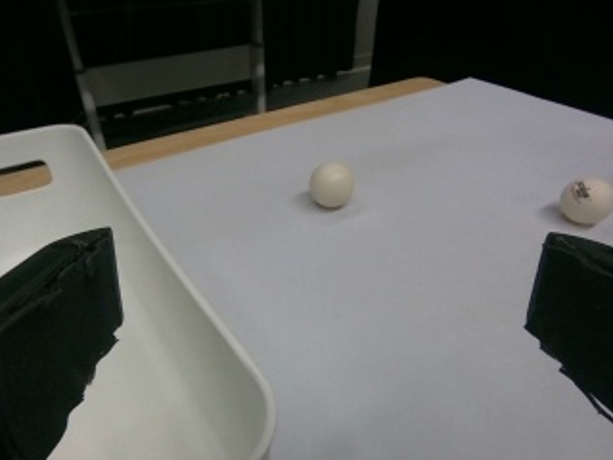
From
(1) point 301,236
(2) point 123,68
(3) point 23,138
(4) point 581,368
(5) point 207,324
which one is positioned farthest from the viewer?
(2) point 123,68

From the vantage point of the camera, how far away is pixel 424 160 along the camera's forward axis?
46.6 centimetres

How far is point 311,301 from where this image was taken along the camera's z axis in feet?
0.936

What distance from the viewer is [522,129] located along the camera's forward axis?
1.789 feet

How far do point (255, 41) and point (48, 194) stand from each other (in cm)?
168.1

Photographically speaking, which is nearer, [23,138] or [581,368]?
[581,368]

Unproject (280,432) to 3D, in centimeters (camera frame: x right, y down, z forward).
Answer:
(-1.3, 10.3, 21.0)

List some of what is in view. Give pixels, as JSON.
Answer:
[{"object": "long white tray", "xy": [167, 288]}]

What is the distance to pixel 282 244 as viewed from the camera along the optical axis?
1.101 ft

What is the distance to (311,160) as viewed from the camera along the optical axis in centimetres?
45.6

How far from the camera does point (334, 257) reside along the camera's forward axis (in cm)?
32.4

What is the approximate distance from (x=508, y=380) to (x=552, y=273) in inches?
8.05

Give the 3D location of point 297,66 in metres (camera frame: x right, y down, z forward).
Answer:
(-0.055, -0.991, 2.517)

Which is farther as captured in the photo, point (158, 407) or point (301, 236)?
point (301, 236)

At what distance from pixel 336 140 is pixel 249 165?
0.118m

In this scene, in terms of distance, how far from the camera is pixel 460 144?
0.503m

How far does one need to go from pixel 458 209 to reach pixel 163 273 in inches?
11.47

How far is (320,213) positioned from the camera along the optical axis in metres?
0.372
